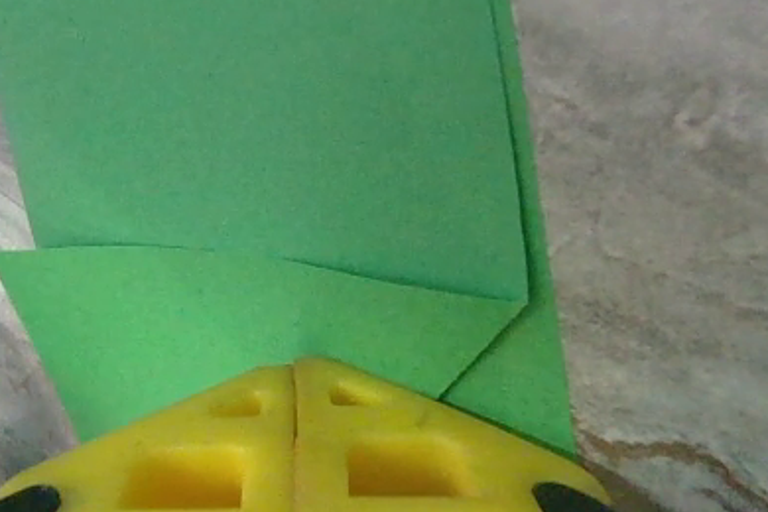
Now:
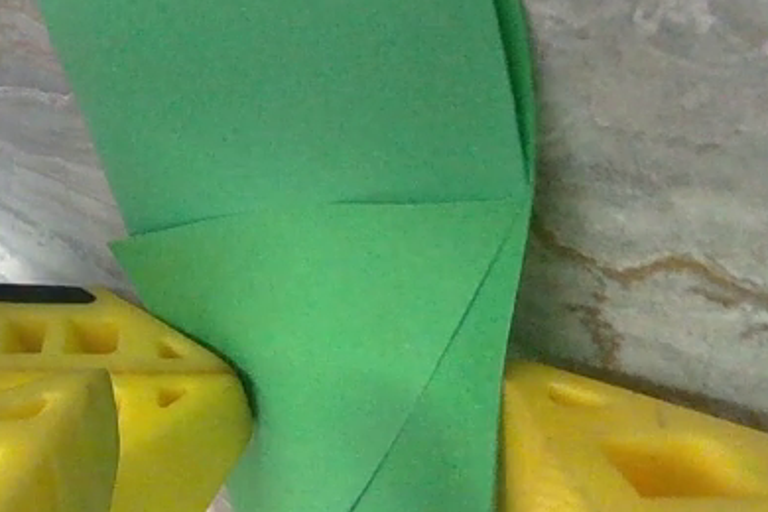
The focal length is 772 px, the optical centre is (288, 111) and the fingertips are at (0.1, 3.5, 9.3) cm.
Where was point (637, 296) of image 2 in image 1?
[626, 478]
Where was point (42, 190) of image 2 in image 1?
out of view
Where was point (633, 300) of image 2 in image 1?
[620, 481]
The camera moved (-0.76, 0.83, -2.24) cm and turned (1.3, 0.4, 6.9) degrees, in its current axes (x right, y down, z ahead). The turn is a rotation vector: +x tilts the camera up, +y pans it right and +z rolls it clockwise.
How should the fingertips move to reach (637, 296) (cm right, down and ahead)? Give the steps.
Same point in image 1: (626, 478)
Lens distortion: small
Without the rotation = (626, 478) rotated by (-1.3, -0.4, -6.9) degrees = (666, 455)
Disparity in y = 455 - 296 = 159 px
Pixels from centre = 455 - 111 = 344 px
Depth = (focal length * move down - pixels from centre * move ahead) / disparity = (772 * 0.83 - 344 * (-2.24)) / 159 = (640.76 - (-770.56)) / 159 = 1411.32 / 159 = 8.9 cm
Right of the camera = (x - centre x) * depth / focal length = (637 - 288) * 8.9 / 772 = 4.0 cm
Down from the camera = (y - centre y) * depth / focal length = (296 - 111) * 8.9 / 772 = 2.1 cm
From the fingertips = (right, down, depth) - fingertips = (4.0, 2.1, 8.9) - (0.1, 3.5, 9.3) = (3.9, -1.4, -0.4) cm
Between the fingers? maybe
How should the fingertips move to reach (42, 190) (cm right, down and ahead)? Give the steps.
Same point in image 1: out of view, so can't triangulate
Depth ~ 18.4 cm
Right of the camera = (x - centre x) * depth / focal length = (42 - 288) * 18.4 / 772 = -5.9 cm
Down from the camera = (y - centre y) * depth / focal length = (190 - 111) * 18.4 / 772 = 1.9 cm
From the fingertips = (right, down, depth) - fingertips = (-5.9, 1.9, 18.4) - (0.1, 3.5, 9.3) = (-6.0, -1.6, 9.1) cm
Between the fingers? no
